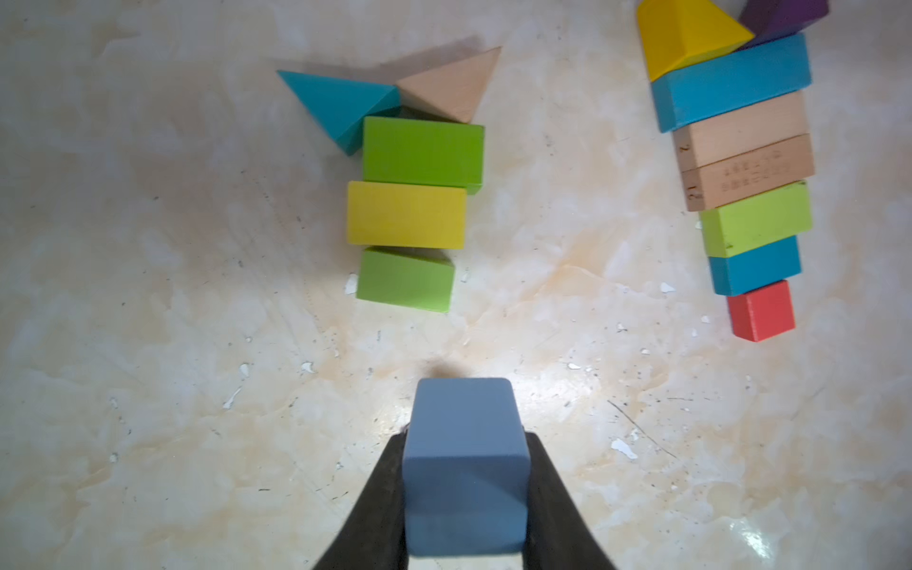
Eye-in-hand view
> Would the robot find the large green bar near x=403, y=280 narrow enough for its fingers, which open to 1.2 centimeters?
no
> can you tell me if the large green bar is down or up from the blue cube near x=467, y=466 in the picture?
up
> would the large green bar travel farther from the camera or closer to it on its way to the blue cube near x=467, y=466?
closer
